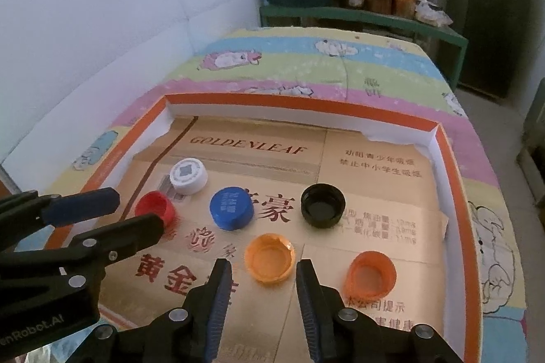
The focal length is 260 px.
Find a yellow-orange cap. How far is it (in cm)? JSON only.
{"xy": [269, 256], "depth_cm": 15.7}
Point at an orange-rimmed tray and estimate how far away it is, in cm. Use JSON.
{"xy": [456, 182], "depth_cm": 15.5}
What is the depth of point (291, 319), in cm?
13.7
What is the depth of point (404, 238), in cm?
15.8
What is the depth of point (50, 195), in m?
0.123
